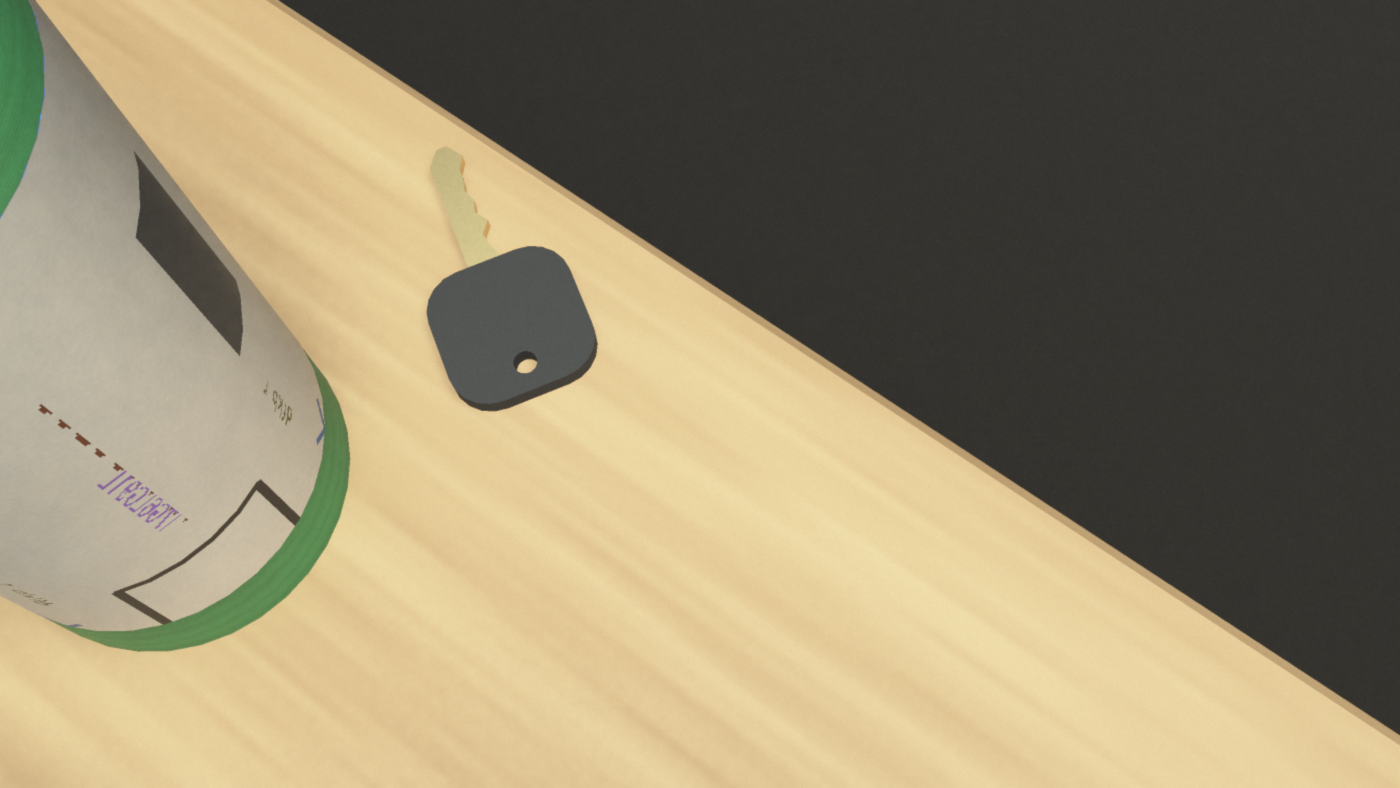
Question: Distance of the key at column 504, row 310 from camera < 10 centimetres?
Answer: No.

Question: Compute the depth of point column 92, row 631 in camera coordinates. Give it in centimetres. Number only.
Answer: 24.1

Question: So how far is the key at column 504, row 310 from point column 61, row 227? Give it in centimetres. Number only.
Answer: 10.8

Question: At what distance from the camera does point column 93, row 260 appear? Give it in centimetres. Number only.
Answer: 17.0

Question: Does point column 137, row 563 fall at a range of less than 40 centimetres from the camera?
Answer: Yes.

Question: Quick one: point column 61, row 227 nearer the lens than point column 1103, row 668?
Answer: Yes.

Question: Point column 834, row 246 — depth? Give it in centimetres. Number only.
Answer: 69.7

